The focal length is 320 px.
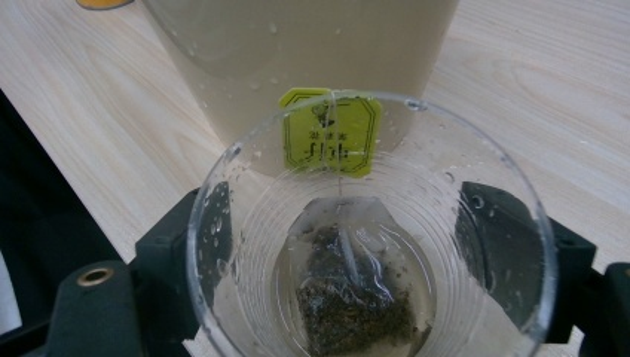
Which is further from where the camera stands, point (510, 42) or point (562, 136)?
point (510, 42)

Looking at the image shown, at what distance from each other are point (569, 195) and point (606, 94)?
91 mm

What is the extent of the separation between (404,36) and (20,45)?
322 mm

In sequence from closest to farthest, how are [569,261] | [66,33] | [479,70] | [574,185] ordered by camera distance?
[569,261] < [574,185] < [479,70] < [66,33]

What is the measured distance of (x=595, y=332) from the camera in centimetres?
6.2

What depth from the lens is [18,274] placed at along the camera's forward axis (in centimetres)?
16.3

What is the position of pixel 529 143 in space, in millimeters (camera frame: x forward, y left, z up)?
(187, -126, 21)

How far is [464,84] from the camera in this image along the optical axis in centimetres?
21.7

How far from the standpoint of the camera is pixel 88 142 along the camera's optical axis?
0.673 feet

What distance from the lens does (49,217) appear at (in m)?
0.18

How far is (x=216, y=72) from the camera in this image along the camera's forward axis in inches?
4.87

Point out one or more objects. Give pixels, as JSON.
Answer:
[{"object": "yellow-green tag", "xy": [332, 134]}, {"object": "cup", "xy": [369, 229]}]

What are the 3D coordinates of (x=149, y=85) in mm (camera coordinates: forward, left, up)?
(232, 119, 68)

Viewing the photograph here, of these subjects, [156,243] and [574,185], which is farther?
[574,185]

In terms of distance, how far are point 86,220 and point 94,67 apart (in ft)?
0.45

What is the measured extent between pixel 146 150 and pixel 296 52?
0.13 metres

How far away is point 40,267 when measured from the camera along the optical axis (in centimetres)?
16.5

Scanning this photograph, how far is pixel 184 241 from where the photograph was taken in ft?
0.23
